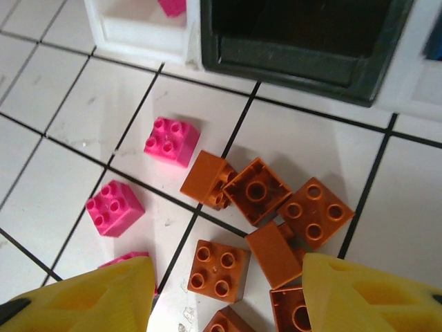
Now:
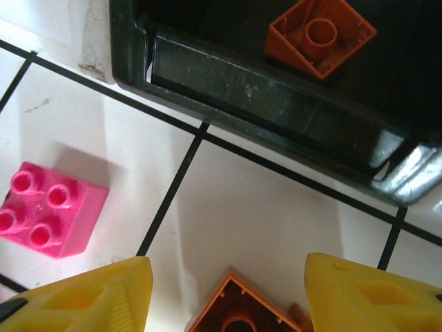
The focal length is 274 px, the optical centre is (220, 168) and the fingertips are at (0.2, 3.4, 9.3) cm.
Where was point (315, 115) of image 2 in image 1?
[306, 60]
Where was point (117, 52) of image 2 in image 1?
[204, 51]
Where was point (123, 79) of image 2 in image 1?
[206, 64]
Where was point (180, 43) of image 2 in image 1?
[234, 38]
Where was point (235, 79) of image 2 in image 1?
[262, 50]
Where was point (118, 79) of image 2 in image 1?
[204, 65]
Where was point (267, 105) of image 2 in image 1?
[280, 61]
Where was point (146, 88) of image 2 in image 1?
[218, 66]
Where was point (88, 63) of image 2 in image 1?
[189, 60]
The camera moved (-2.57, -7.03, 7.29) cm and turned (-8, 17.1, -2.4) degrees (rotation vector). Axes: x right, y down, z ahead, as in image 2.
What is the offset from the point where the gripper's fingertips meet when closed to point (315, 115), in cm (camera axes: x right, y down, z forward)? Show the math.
Match in image 1: (306, 60)
Lens distortion: small
Corrected for the turn = (306, 60) rotated by (8, -17.1, 2.4) degrees = (229, 22)
Parallax in y = 22 − 115 = -93 px
Pixels from centre = 22 − 168 = -146 px
Depth = (focal length × move down − pixels from centre × move ahead) ÷ parallax = (274 × (-7.03) − (-146) × 7.29) ÷ (-93) = (-1926.22 − (-1064.34)) ÷ (-93) = -861.88 ÷ (-93) = 9.3 cm
Right of the camera = (x − centre x) × depth ÷ focal length = (315 − 220) × 9.3 ÷ 274 = 3.2 cm
Down from the camera = (y − centre y) × depth ÷ focal length = (115 − 168) × 9.3 ÷ 274 = -1.8 cm
Offset = (right, down, depth) − fingertips = (3.2, -1.8, 9.3) − (0.2, 3.4, 9.3) = (3.0, -5.2, 0.0) cm
Is that point where the fingertips would close? no
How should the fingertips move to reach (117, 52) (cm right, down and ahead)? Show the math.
Match in image 1: (204, 51)
Lens distortion: small
Corrected for the turn = (204, 51) rotated by (8, -17.1, 2.4) degrees = (120, -10)
Parallax in y = -10 − 52 = -62 px
Pixels from centre = -10 − 168 = -178 px
Depth = (focal length × move down − pixels from centre × move ahead) ÷ parallax = (274 × (-7.03) − (-178) × 7.29) ÷ (-62) = (-1926.22 − (-1297.62)) ÷ (-62) = -628.6 ÷ (-62) = 10.1 cm
Right of the camera = (x − centre x) × depth ÷ focal length = (117 − 220) × 10.1 ÷ 274 = -3.8 cm
Down from the camera = (y − centre y) × depth ÷ focal length = (52 − 168) × 10.1 ÷ 274 = -4.3 cm
Offset = (right, down, depth) − fingertips = (-3.8, -4.3, 10.1) − (0.2, 3.4, 9.3) = (-4.0, -7.7, 0.8) cm
Is that point where the fingertips would close? no
